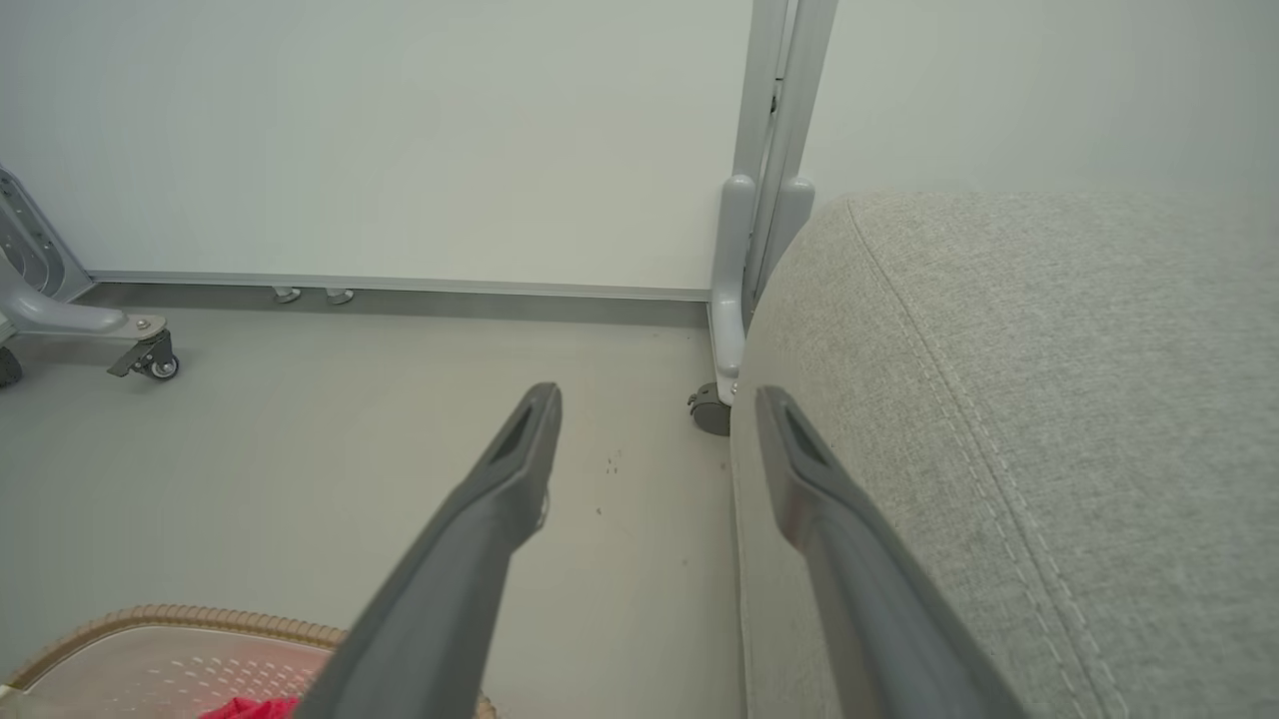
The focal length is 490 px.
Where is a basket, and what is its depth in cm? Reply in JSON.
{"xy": [150, 650], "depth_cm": 28.1}
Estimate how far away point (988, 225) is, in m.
0.234
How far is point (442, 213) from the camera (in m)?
0.617
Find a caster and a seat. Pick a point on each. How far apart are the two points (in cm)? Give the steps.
Caster: pixel (710, 410), depth: about 56.0 cm
Seat: pixel (1048, 399), depth: about 15.8 cm
Gap in the image plane: about 6.9 cm
Depth gap = 56.0 - 15.8 = 40.2 cm
Distance = sqrt(gap in the image plane^2 + depth gap^2) = sqrt(6.9^2 + 40.2^2) = 40.8 cm
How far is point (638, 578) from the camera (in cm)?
44.9
